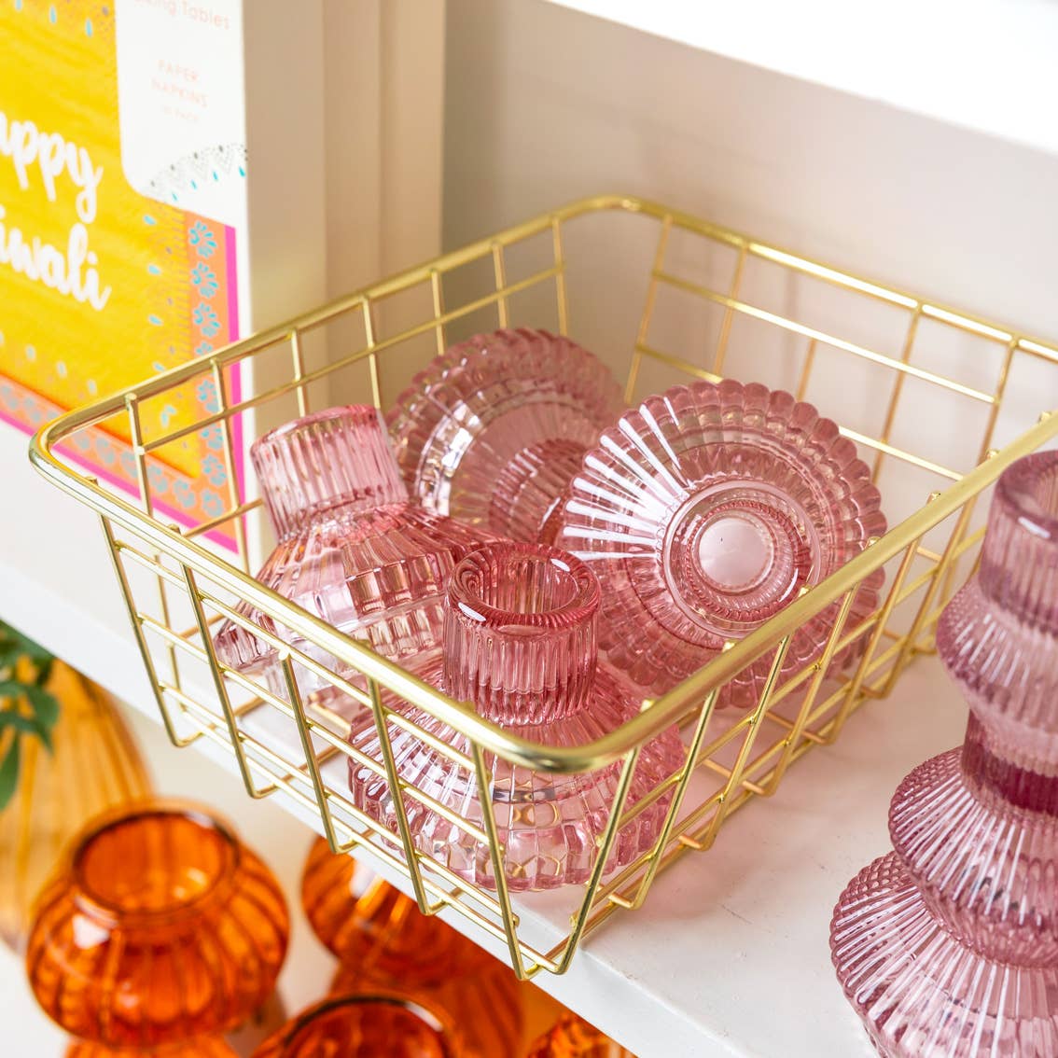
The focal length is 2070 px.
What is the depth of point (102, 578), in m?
0.56
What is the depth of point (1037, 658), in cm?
39.2
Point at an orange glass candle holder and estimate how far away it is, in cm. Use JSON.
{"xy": [156, 930], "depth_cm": 61.5}
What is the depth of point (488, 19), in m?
0.60
